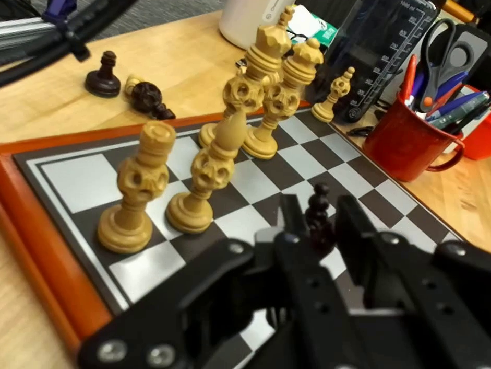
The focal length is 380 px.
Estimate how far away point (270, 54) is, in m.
0.267
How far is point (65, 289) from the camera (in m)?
0.186
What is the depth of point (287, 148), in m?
0.372
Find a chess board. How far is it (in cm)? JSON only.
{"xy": [50, 254], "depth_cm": 19.5}
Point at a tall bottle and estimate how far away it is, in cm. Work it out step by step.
Position in the image: (375, 55)
Opposite edges: (339, 27), (399, 67)
Size in pixels = √((399 − 339)² + (67 − 27)²) = 72 px
Physical size ≈ 8.9 cm
Distance = focal length × physical size / size in pixels = 380 × 8.9 / 72 = 47.0 cm
